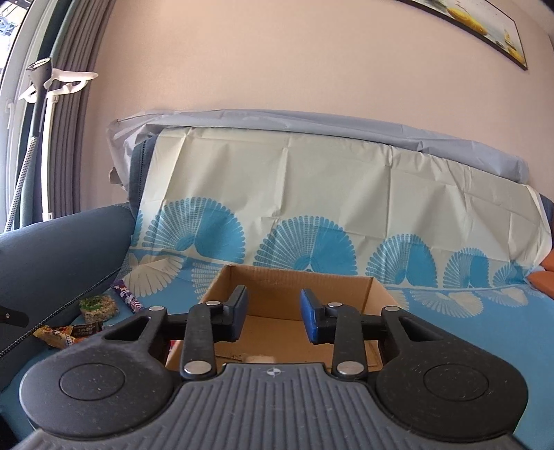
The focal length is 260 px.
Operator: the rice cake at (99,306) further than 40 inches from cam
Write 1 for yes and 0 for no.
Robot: 0
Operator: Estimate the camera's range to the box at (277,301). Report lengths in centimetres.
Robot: It's about 46.9 centimetres away.
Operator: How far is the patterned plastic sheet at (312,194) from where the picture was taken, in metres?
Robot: Somewhere near 0.693 metres.
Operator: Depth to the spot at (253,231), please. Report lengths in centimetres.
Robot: The camera is 65.5 centimetres from the spot at (253,231).
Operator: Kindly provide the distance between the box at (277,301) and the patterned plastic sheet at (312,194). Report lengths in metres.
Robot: It's about 0.336 metres.
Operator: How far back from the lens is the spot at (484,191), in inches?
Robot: About 28.7 inches from the camera.
